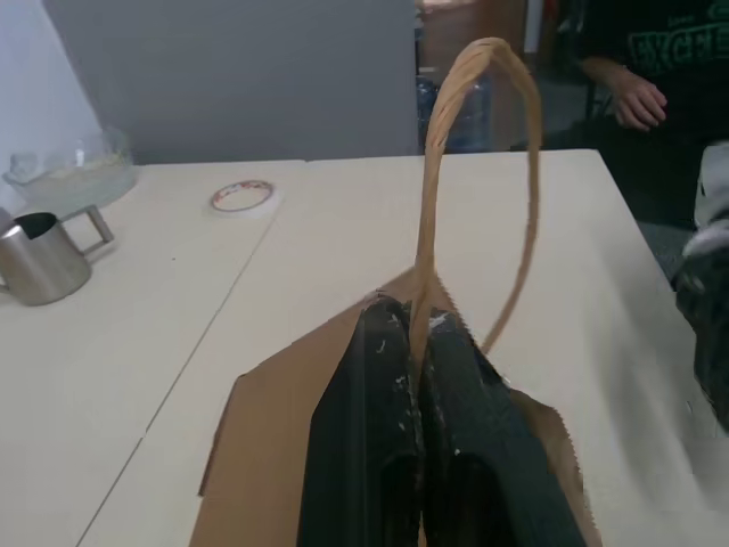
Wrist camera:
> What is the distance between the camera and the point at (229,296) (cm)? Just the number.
44.6
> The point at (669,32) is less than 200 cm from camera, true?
yes
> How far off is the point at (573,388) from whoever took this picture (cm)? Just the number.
31.5
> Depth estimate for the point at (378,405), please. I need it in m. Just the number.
0.062
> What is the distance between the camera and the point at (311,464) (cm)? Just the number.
6.0
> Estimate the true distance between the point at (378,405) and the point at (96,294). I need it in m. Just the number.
0.507
